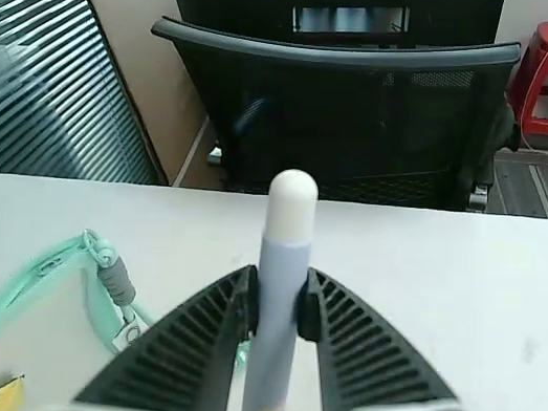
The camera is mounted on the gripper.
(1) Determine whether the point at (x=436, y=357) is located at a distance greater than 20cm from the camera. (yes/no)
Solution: Yes.
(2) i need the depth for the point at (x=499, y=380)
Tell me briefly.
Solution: Roughly 41cm from the viewpoint.
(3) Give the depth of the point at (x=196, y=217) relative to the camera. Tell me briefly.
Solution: About 61cm.
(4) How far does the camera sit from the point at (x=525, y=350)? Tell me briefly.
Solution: I'd say 43cm.
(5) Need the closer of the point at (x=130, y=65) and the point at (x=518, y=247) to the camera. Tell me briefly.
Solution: Going with the point at (x=518, y=247).
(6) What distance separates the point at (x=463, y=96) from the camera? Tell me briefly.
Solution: It's 56cm away.
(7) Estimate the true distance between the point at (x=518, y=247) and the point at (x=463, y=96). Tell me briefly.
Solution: Close to 19cm.
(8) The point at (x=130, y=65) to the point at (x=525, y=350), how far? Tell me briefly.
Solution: I'd say 101cm.
